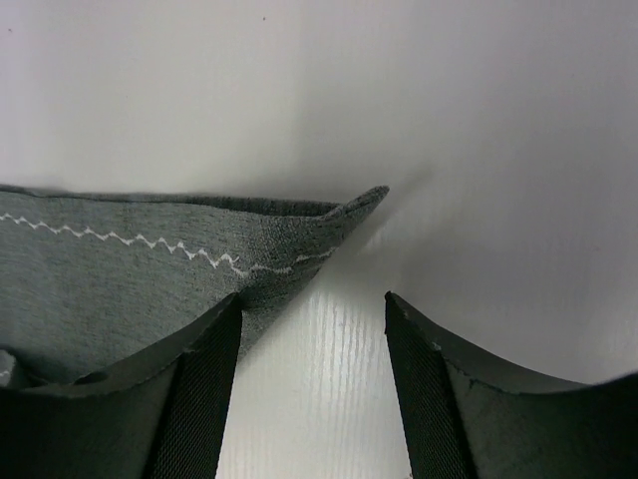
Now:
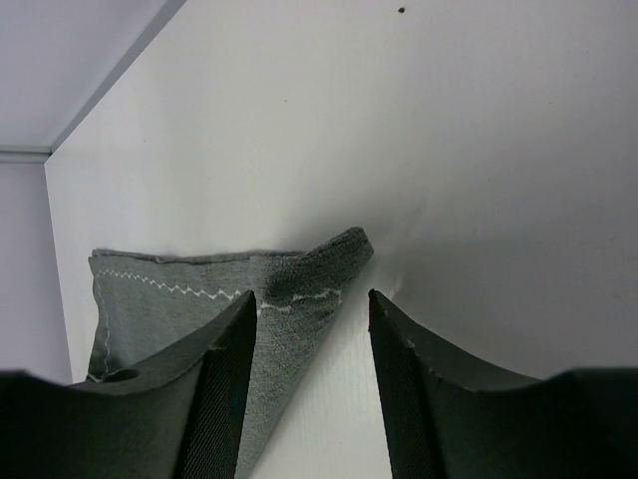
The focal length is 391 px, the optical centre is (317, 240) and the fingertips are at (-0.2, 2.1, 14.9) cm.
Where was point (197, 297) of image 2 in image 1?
[102, 242]
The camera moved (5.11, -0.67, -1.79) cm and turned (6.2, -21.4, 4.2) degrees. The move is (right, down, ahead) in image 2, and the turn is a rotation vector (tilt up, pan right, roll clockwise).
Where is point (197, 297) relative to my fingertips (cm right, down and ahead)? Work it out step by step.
In image 1: (102, 242)
Lens distortion: small
Corrected for the turn = (102, 242) rotated by (-6.2, 21.4, -4.2) degrees = (267, 291)
Shift in x = 267 - 197 = 70 px
Pixels from centre = 267 - 317 = -50 px
Depth = (focal length · move right - pixels from centre · move ahead) / shift = (391 · 5.11 - (-50) · (-1.79)) / 70 = (1998.01 - 89.5) / 70 = 1908.51 / 70 = 27.3 cm
Right of the camera = (x - centre x) · depth / focal length = (197 - 317) · 27.3 / 391 = -8.4 cm
Down from the camera = (y - centre y) · depth / focal length = (297 - 240) · 27.3 / 391 = 4.0 cm
Offset = (right, down, depth) - fingertips = (-8.4, 4.0, 27.3) - (-0.2, 2.1, 14.9) = (-8.2, 1.9, 12.4) cm
If I closed now, would that point be between the fingertips? no
